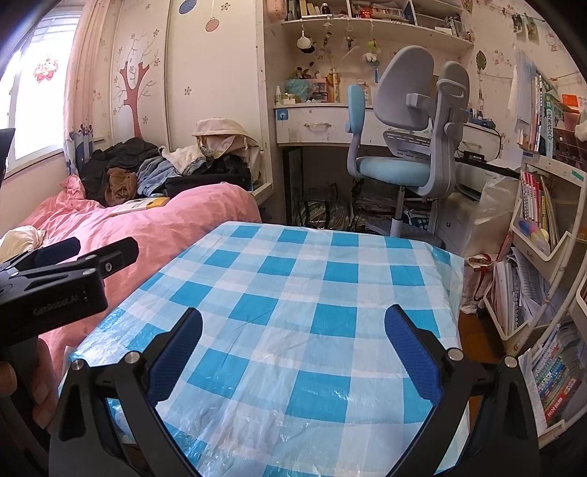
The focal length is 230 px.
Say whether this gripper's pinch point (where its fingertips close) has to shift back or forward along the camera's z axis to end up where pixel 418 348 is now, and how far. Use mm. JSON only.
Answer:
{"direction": "back", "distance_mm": 54}

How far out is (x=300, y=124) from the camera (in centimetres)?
98.2

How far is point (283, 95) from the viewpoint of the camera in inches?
38.54

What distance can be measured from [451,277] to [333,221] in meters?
1.043

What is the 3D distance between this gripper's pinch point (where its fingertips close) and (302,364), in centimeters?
13.1

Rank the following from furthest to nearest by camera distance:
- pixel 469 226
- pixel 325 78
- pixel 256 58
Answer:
pixel 325 78 > pixel 256 58 > pixel 469 226

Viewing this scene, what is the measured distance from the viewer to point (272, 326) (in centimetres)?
27.4

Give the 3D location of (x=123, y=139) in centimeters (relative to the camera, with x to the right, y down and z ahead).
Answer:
(-121.7, -76.7, 113.6)

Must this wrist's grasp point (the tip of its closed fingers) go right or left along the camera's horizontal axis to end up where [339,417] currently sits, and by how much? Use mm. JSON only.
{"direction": "right", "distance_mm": 41}

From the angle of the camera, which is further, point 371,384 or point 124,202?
point 124,202

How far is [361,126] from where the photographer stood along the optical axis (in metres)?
0.647

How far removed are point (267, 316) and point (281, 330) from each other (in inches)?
1.22

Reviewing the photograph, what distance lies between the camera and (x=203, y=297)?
323 millimetres

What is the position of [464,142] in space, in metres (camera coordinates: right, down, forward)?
(0.856, -0.520, 0.800)

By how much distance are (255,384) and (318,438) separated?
0.282ft

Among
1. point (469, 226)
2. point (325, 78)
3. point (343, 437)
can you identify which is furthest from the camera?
point (325, 78)

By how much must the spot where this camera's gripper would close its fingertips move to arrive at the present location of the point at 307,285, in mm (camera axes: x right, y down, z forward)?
(21, 24, 216)

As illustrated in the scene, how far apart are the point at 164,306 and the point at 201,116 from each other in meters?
1.110

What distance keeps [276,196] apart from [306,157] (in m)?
0.545

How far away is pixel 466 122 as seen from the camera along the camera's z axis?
18.96 inches

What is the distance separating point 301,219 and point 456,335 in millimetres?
1252

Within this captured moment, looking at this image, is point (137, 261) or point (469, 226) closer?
point (137, 261)

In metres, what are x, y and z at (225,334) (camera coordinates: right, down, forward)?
(-0.086, 0.110, 0.262)

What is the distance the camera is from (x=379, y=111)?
59.1 centimetres

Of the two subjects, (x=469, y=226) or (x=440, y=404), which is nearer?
(x=440, y=404)

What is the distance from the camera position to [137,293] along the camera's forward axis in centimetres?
32.0

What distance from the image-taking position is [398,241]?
0.436 meters
